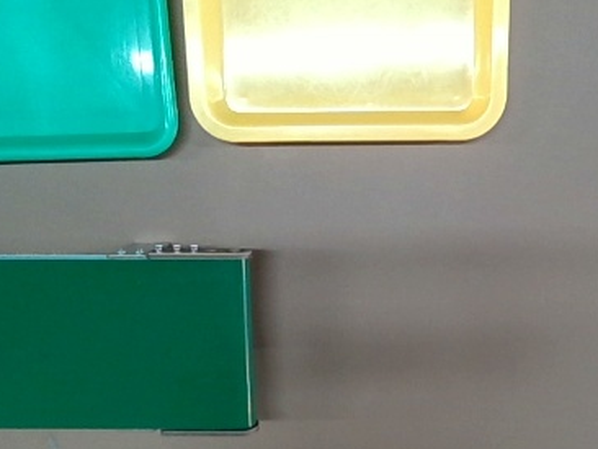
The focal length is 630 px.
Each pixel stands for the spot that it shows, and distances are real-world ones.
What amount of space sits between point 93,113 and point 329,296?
262 millimetres

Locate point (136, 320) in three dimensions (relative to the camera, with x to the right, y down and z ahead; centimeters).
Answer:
(-13.3, 8.1, 54.1)

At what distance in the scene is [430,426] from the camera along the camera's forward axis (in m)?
0.591

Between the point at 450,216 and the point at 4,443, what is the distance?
1.597 ft

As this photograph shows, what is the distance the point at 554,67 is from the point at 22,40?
0.459 meters

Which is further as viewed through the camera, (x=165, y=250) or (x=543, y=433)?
(x=543, y=433)

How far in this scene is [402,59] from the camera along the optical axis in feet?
1.810

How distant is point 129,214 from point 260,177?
12.4 cm

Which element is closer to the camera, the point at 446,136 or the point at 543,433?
the point at 446,136

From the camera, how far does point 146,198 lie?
0.595 metres

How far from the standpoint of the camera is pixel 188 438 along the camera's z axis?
2.042 feet

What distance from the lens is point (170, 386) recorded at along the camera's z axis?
545 millimetres

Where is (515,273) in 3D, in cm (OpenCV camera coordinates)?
(19.9, 4.5, 56.2)

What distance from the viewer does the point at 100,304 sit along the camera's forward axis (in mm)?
542

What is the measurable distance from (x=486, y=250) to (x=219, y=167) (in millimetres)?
251

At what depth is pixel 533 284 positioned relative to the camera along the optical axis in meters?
0.561

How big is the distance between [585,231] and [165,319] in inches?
14.84

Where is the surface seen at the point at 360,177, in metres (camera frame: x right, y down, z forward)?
(0.055, -0.042, 0.568)

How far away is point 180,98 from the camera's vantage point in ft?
1.901

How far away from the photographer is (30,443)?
64.2 cm
